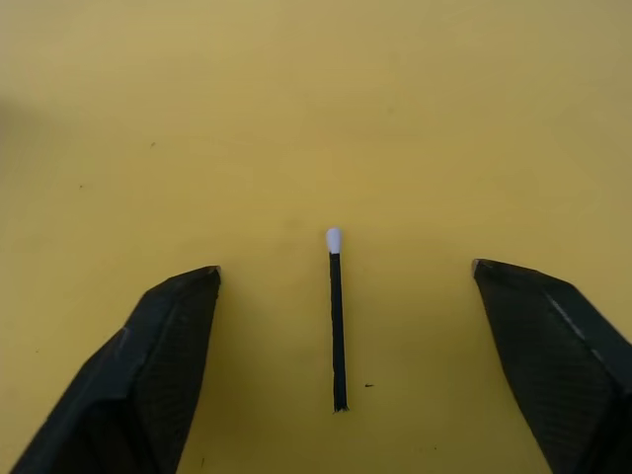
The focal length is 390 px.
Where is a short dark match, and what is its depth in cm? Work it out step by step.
Location: (336, 327)
Endpoints: (333, 228), (340, 411)
Apparent size = sqrt((340 - 333)**2 + (411 - 228)**2) = 183 px
Real size ~ 4.6 cm
Distance = focal length * real size / apparent size = 390 * 4.6 / 183 = 9.8 cm
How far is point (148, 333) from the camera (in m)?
0.065
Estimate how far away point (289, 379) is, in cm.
9.4
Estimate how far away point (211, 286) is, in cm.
9.3
